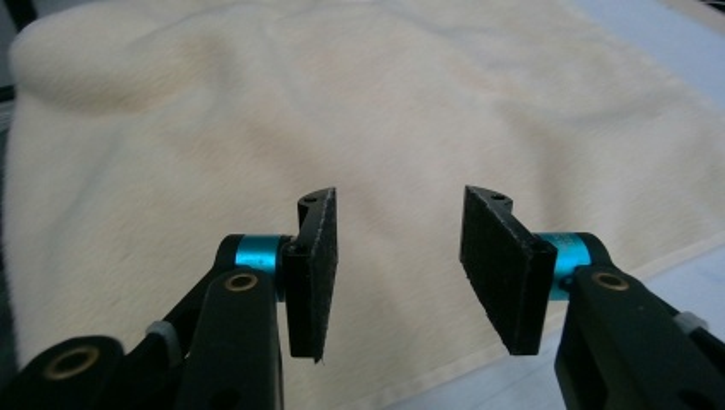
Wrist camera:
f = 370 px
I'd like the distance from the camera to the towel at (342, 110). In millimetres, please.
I'd estimate 250 mm.
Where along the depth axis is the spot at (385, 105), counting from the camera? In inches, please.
Estimated at 9.9 in.
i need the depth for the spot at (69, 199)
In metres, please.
It's roughly 0.209 m from the lens.
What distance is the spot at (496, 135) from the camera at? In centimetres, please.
Approximately 23.7 cm.
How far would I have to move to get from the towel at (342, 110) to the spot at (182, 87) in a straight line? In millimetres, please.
~118 mm
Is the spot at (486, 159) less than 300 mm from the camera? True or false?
True
